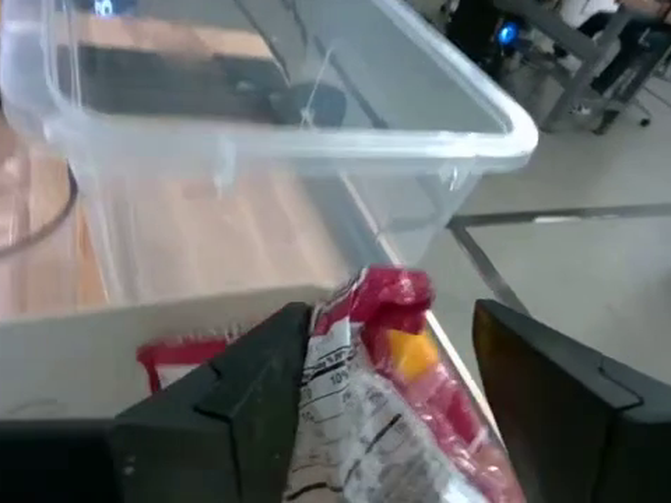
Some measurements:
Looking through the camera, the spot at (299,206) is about 0.346 m away.
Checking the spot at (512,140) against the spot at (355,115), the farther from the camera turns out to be the spot at (355,115).
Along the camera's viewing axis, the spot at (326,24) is 0.320 m out.
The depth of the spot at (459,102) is 0.208 m.
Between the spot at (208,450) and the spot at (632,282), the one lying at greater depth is the spot at (632,282).
